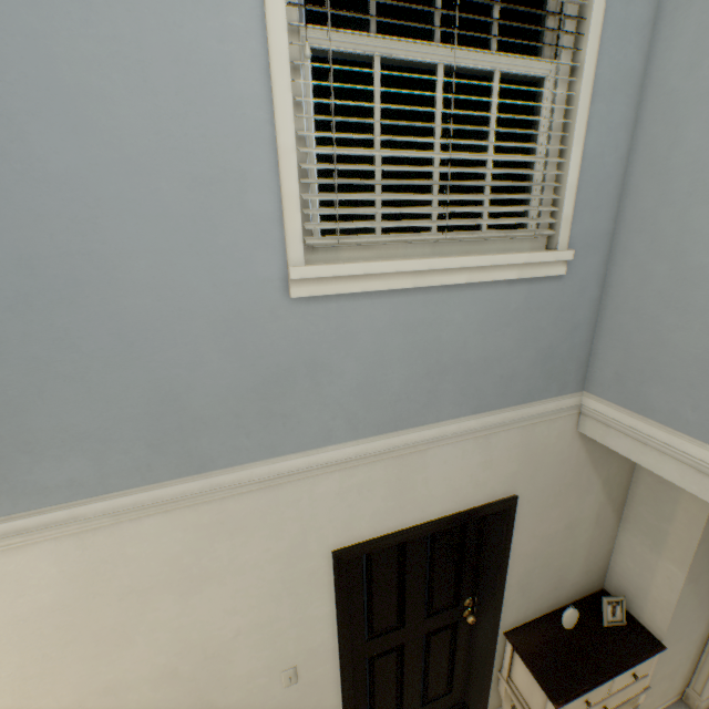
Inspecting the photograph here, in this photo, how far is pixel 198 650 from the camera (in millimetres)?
1668

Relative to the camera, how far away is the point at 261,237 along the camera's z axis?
4.02ft

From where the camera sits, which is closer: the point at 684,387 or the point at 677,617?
the point at 684,387

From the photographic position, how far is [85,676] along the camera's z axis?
1512mm

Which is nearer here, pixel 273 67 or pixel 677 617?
pixel 273 67

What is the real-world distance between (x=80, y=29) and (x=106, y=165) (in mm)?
321

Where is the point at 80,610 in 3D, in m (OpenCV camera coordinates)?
(-1.09, 1.02, 1.42)

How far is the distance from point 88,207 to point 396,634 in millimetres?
2845

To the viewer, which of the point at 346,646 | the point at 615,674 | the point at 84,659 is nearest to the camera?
the point at 84,659

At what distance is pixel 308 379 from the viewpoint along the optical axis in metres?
1.44

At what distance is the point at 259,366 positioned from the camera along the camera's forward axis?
136 cm

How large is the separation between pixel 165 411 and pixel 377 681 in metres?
2.50

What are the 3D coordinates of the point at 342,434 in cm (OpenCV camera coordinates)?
(-5, 36, 157)

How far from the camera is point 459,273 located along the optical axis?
1496 mm

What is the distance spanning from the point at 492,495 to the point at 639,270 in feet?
4.47

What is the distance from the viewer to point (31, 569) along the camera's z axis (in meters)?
1.30

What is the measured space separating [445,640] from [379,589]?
897 millimetres

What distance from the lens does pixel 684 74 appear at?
4.60 ft

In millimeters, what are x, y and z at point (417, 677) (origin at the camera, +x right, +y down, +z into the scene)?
(456, 2352, 2582)

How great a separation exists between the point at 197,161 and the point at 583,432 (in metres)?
2.30

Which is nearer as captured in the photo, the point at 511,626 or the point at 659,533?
the point at 659,533

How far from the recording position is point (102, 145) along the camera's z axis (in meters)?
1.02

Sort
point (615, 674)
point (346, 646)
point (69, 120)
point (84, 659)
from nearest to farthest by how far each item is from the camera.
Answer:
point (69, 120), point (84, 659), point (346, 646), point (615, 674)
